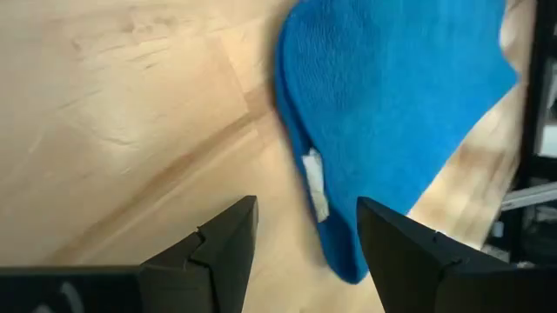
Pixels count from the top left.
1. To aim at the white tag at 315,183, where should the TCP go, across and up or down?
right 0.5 centimeters and up 0.2 centimeters
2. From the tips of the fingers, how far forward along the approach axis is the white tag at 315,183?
1.8 centimeters
